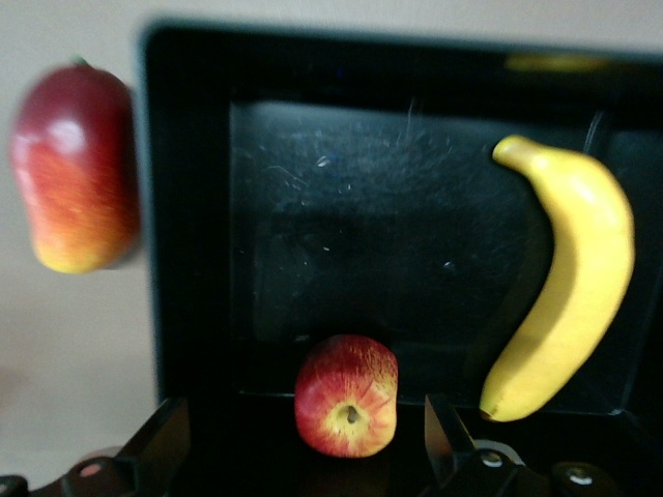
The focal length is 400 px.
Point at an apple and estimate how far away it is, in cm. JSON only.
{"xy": [346, 397], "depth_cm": 22.9}
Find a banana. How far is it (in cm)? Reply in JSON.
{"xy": [566, 281], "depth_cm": 24.7}
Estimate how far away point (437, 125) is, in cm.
24.8
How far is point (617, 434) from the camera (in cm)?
28.9
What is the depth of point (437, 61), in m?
0.173
